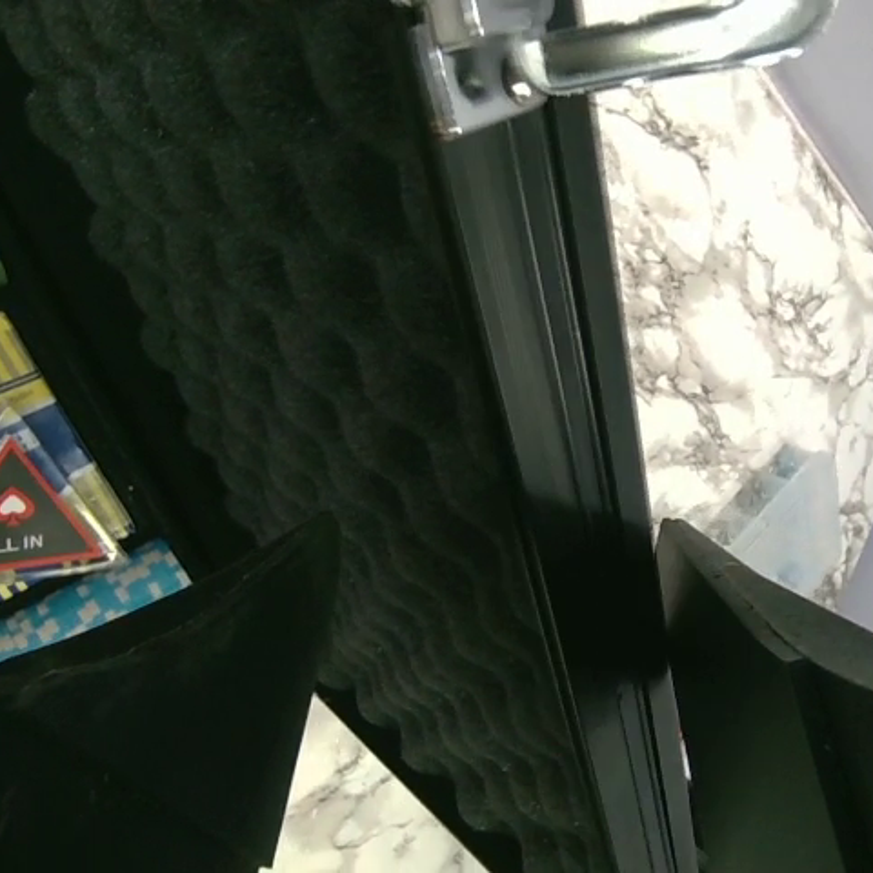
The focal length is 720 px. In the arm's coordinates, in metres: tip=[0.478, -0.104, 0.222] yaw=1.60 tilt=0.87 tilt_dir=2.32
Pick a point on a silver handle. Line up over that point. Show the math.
Silver handle: at (701, 37)
Going straight down, the gripper lands at: (496, 535)
Offset right in the image ≈ -0.022 m, ignoring height (the point only appears right of the landing spot because of the viewpoint)
Offset up in the image ≈ 0.082 m
Image right, in the arm's axes = (cos(yaw), sin(yaw)) = (cos(1.60), sin(1.60)) = (-0.029, 1.000)
Image up, in the arm's axes = (-sin(yaw), cos(yaw)) = (-1.000, -0.029)
Move = offset right * image right + offset up * image up = -0.022 * (-0.029, 1.000) + 0.082 * (-1.000, -0.029) = (-0.081, -0.024) m
Target = tip + move = (0.478, -0.104) + (-0.081, -0.024) = (0.397, -0.128) m
Length of the move = sqrt((-0.081)^2 + (-0.024)^2) = 0.084 m
Lined up already (within 0.02 m)? 0.084 >= 0.02, so no
